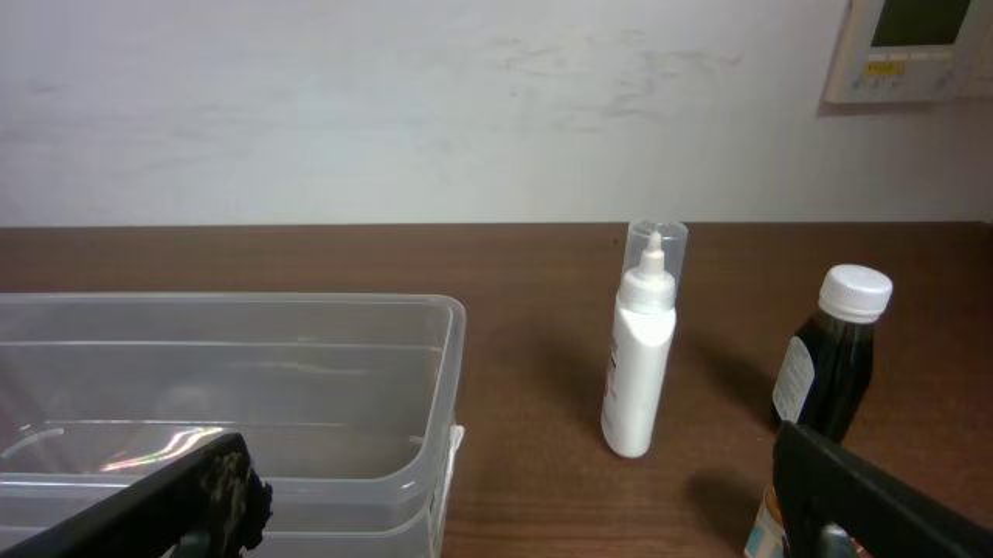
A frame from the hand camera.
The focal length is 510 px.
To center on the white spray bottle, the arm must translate right.
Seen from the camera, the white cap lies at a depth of 260 millimeters.
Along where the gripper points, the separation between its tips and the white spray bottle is 150 millimeters.
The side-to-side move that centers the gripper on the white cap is 188 millimeters right.
